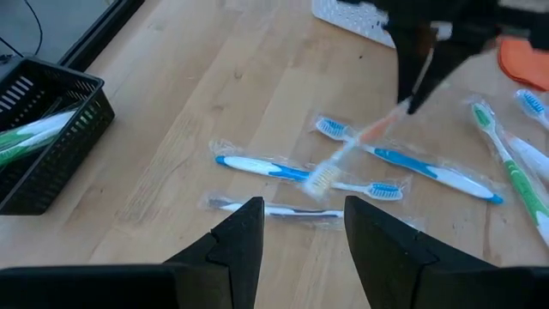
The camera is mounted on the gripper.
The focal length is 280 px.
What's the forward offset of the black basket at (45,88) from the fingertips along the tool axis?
23.0 cm
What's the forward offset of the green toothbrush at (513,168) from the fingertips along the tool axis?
14.3 cm
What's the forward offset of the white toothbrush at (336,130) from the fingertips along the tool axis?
18.8 cm
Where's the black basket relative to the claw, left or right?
left
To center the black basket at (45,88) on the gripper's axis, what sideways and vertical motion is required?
28.1 cm left, 2.1 cm up
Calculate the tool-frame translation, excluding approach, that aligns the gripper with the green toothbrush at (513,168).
21.1 cm right, 4.3 cm down
